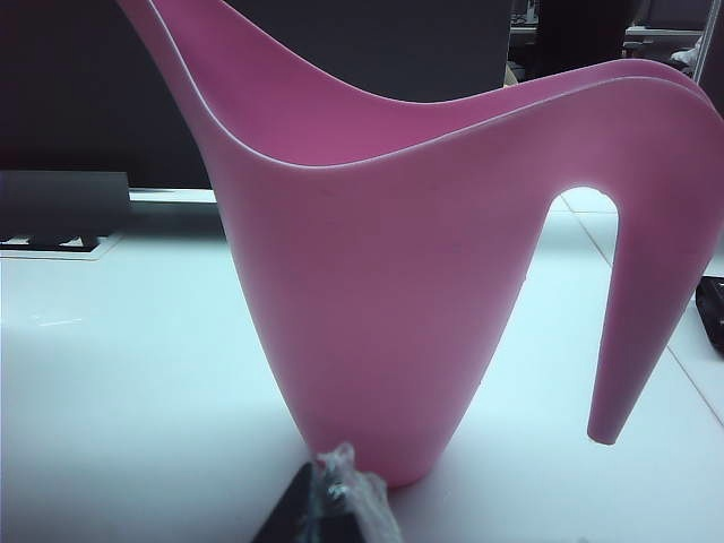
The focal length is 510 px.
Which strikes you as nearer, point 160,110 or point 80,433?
point 80,433

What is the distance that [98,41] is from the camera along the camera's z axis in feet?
1.779

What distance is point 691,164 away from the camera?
0.161 meters

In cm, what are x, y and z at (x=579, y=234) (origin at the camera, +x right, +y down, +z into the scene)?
(23.2, -3.9, 56.7)

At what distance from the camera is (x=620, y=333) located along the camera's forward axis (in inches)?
7.88

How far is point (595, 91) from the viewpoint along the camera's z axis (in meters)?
0.149

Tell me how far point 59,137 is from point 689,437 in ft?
2.198

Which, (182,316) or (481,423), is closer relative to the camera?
(481,423)

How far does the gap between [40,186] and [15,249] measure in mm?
93

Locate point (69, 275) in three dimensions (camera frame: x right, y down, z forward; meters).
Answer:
(-0.284, 0.005, 0.491)

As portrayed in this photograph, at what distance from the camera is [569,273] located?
49.0 cm

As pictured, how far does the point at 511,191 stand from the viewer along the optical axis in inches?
6.45

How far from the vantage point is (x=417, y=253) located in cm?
17.2

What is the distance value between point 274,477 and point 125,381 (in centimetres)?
14.0

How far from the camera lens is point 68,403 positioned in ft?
1.099

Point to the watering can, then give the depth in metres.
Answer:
(419,284), 0.180 metres

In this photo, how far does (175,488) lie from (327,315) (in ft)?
0.523

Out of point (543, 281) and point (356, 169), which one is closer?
point (356, 169)
